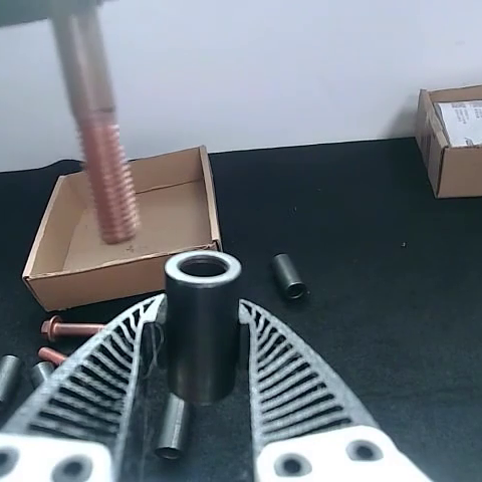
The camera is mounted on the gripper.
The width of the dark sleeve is 0.8 inches.
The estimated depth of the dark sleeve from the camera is 4.6 inches.
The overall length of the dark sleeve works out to 1.6 inches.
